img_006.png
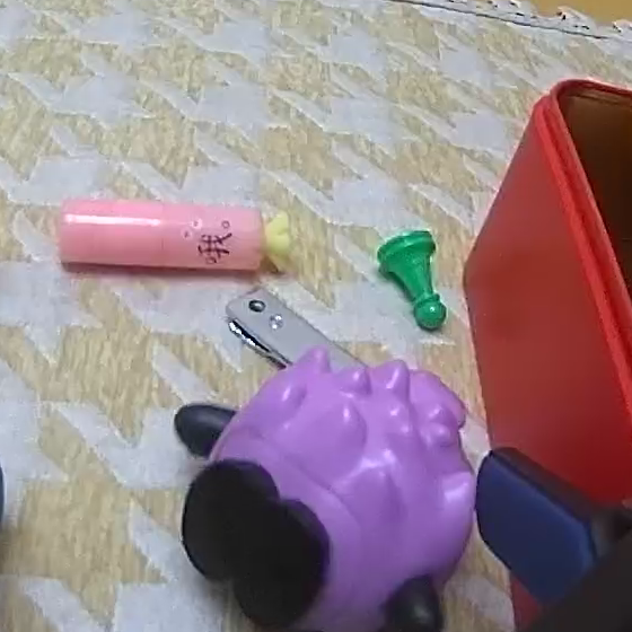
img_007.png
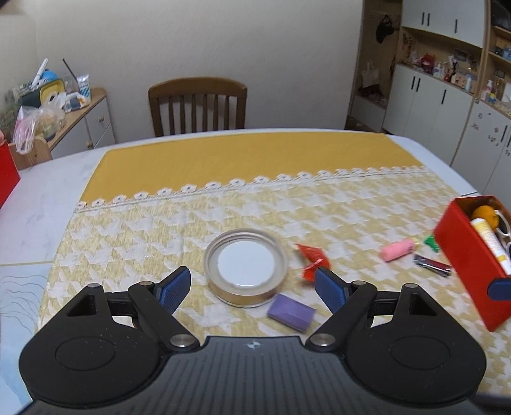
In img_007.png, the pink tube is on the right.
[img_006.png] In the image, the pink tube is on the left.
